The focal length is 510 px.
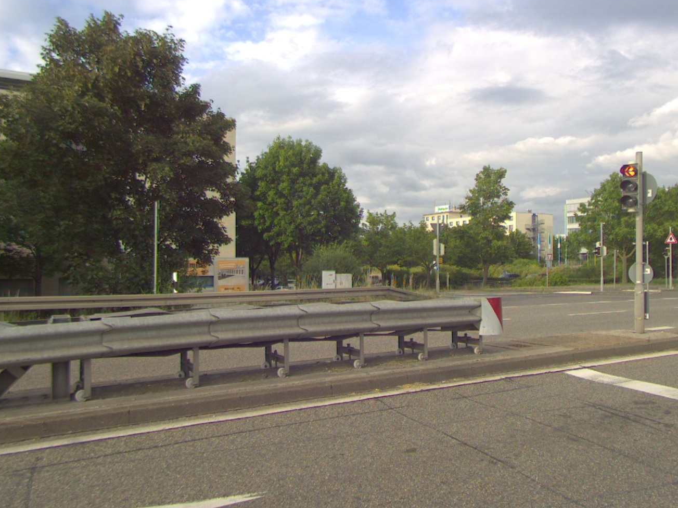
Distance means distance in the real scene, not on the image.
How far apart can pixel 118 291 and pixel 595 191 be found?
50647 millimetres

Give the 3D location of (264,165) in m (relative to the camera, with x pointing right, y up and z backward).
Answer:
(-6.23, 7.11, -42.72)

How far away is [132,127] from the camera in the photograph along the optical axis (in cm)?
1648

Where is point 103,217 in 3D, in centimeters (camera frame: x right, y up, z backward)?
(-761, 113, -1656)

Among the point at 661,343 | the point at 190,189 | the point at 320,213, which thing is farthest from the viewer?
the point at 320,213

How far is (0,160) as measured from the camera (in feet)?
48.2

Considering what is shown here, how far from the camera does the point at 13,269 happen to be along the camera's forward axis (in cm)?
2741

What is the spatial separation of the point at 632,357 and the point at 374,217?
67.9 meters

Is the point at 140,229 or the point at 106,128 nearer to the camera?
the point at 106,128

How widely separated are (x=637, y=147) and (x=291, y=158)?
34280 mm

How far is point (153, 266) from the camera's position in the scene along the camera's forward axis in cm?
1697

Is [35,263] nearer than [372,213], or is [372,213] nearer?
[35,263]

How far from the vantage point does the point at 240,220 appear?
42.2 metres

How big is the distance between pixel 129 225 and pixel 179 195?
77.1 inches

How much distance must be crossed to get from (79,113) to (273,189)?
1109 inches

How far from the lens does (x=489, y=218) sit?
59.5 metres

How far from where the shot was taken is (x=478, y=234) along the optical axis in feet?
181

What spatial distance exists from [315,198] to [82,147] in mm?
26054

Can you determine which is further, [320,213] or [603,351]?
[320,213]

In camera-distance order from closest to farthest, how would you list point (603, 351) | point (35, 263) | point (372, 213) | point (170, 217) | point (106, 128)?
point (603, 351) < point (106, 128) < point (170, 217) < point (35, 263) < point (372, 213)

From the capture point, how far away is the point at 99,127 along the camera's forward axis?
14.4m

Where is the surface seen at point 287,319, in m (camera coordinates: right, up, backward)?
(-0.57, -0.70, -5.69)

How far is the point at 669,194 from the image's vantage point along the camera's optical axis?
5370cm
